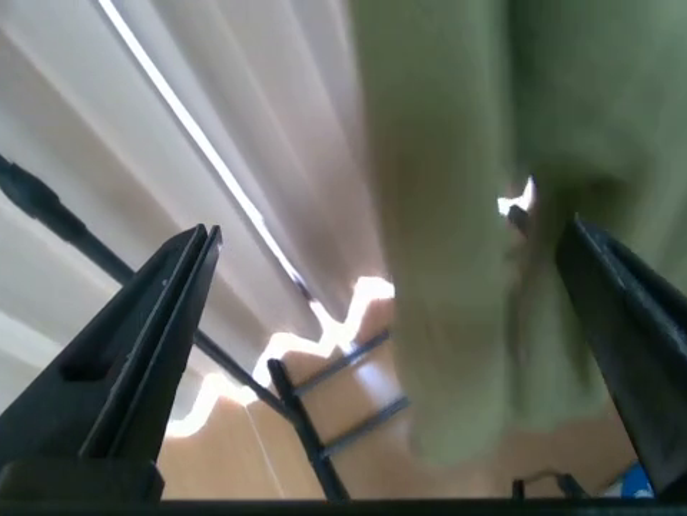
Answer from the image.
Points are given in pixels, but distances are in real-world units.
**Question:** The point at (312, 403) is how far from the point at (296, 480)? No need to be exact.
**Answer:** Around 17 centimetres, point to point.

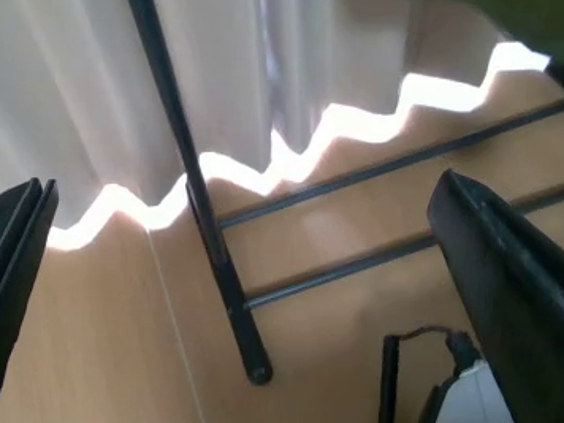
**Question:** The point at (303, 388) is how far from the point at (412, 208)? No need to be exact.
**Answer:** Around 36 centimetres, point to point.

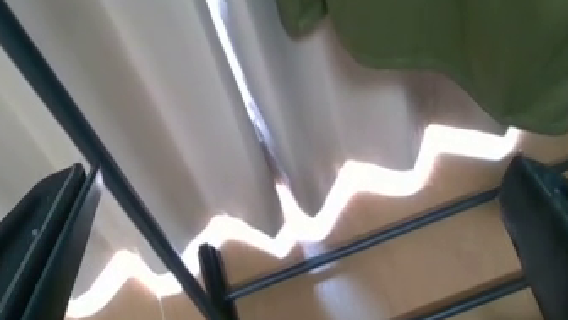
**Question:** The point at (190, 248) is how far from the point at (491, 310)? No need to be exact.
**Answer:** Around 49 centimetres, point to point.

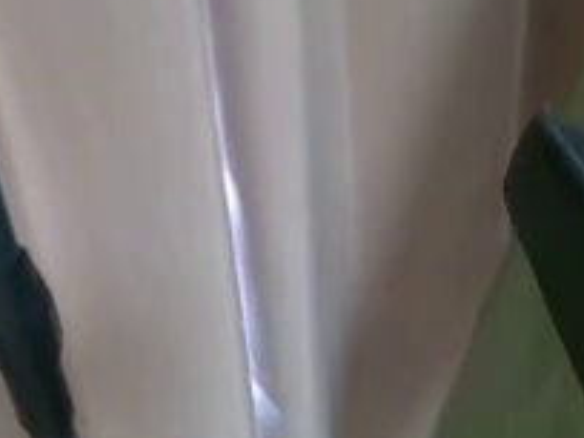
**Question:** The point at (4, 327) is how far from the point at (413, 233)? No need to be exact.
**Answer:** Around 43 centimetres, point to point.

